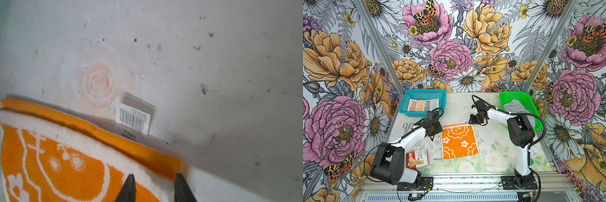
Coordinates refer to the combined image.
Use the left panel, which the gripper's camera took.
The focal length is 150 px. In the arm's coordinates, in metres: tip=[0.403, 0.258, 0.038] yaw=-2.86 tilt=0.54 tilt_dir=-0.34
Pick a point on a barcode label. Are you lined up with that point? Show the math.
Barcode label: at (133, 120)
Going straight down, the gripper lands at: (161, 169)
Offset right in the image: about -0.027 m
Offset up in the image: about 0.028 m
Image right, in the arm's axes = (cos(yaw), sin(yaw)) = (cos(-2.86), sin(-2.86)) = (-0.961, -0.278)
Image up, in the arm's axes = (-sin(yaw), cos(yaw)) = (0.278, -0.961)
Move = offset right * image right + offset up * image up = -0.027 * (-0.961, -0.278) + 0.028 * (0.278, -0.961) = (0.034, -0.019) m
Target = tip + move = (0.403, 0.258) + (0.034, -0.019) = (0.437, 0.239) m
Length of the move = sqrt(0.034^2 + (-0.019)^2) = 0.039 m
Lined up (within 0.02 m)? 0.039 >= 0.02, so no
